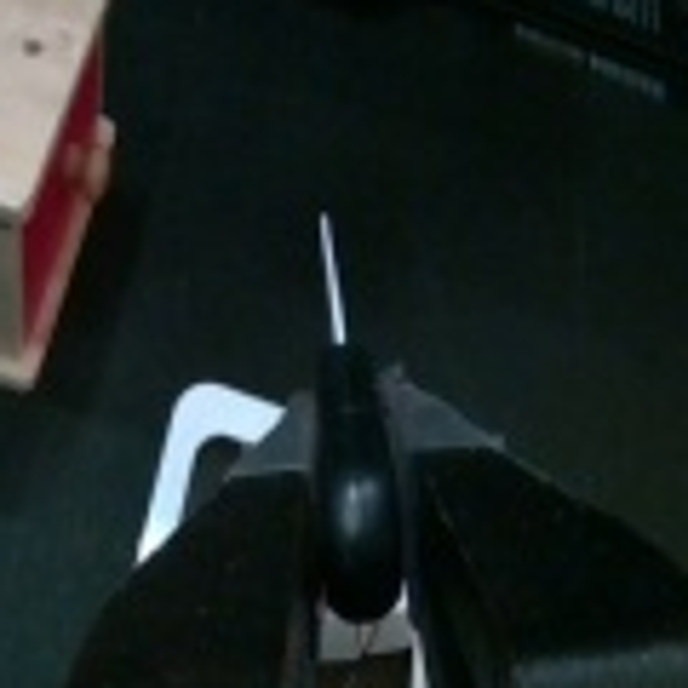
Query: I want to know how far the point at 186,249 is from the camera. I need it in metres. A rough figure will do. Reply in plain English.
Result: Approximately 0.52 m.
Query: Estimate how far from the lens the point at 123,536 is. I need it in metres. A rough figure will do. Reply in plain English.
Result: That's 0.43 m.
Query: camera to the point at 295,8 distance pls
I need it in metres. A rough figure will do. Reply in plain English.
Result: Somewhere near 0.64 m.
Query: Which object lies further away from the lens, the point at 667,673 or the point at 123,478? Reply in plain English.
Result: The point at 123,478, it's more distant.
